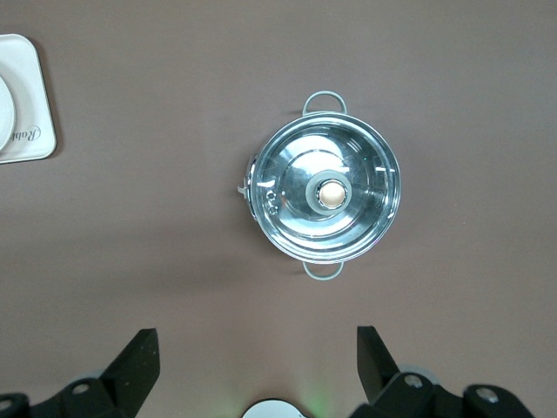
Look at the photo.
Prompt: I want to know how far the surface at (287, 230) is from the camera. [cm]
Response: 58.5

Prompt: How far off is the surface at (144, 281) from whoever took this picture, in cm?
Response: 68.1

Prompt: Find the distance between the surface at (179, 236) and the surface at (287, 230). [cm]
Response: 23.0

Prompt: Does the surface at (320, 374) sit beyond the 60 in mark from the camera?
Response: No.

